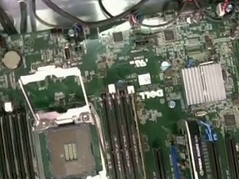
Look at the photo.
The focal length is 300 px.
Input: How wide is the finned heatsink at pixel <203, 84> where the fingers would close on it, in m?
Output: 0.045 metres
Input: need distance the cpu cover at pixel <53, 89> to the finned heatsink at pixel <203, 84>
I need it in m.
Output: 0.168 metres
